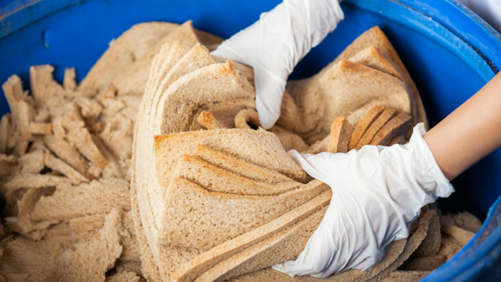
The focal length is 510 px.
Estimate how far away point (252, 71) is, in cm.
57.5
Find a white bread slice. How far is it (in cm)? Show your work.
Pixel: (220, 212)
Edge pixels: (160, 221), (327, 188)
Span in pixels = √((327 − 160)² + (221 − 188)²) = 170 px
True span ≈ 14.5 cm
Depth = focal length × true span ÷ span in pixels = 510 × 14.5 ÷ 170 = 43.5 cm
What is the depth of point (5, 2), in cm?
63.4
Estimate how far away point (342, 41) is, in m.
0.67
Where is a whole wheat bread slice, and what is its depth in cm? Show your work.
Pixel: (364, 125)
Edge pixels: (348, 150), (379, 105)
Span in pixels = √((379 − 348)² + (150 − 105)²) = 55 px
True span ≈ 5.4 cm
Depth = focal length × true span ÷ span in pixels = 510 × 5.4 ÷ 55 = 50.1 cm
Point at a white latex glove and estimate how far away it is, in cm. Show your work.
Pixel: (367, 203)
Edge pixels: (290, 275), (427, 146)
Span in pixels = √((427 − 290)² + (275 − 146)²) = 188 px
True span ≈ 16.7 cm
Depth = focal length × true span ÷ span in pixels = 510 × 16.7 ÷ 188 = 45.3 cm
